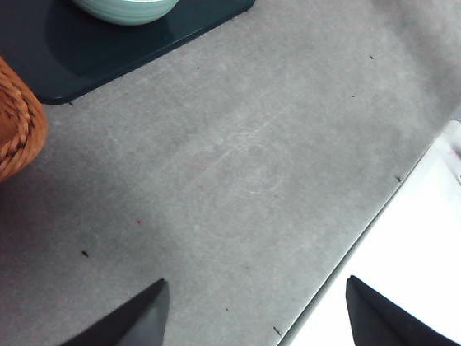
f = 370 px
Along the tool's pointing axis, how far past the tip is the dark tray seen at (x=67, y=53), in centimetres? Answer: Close to 22.5 cm.
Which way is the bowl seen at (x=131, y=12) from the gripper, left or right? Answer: Pretty sure it's left.
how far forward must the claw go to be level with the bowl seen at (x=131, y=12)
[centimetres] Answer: The bowl seen at (x=131, y=12) is 24.0 cm ahead.
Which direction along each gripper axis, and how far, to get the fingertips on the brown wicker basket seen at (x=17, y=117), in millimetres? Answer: Move the gripper 145 mm left, 38 mm up and 122 mm forward.
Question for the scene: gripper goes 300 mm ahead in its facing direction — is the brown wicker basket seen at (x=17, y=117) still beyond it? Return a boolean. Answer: False
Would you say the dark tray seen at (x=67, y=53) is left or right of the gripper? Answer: Looks like left.
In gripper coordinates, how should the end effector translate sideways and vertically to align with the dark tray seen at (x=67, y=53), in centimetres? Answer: To center the dark tray seen at (x=67, y=53) on the tool axis, the gripper moves 15.8 cm left and 7.5 cm up.
